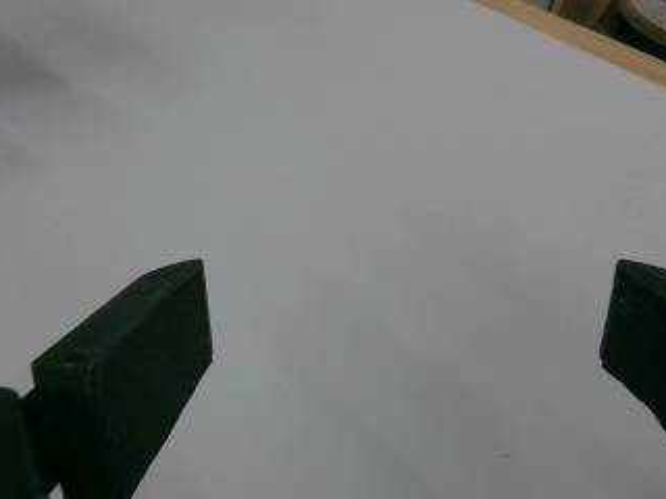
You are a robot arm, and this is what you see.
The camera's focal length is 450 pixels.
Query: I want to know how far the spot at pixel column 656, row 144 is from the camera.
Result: 302 millimetres
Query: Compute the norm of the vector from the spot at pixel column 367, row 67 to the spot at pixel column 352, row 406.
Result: 263 millimetres
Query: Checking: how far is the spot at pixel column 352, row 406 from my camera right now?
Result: 191 millimetres
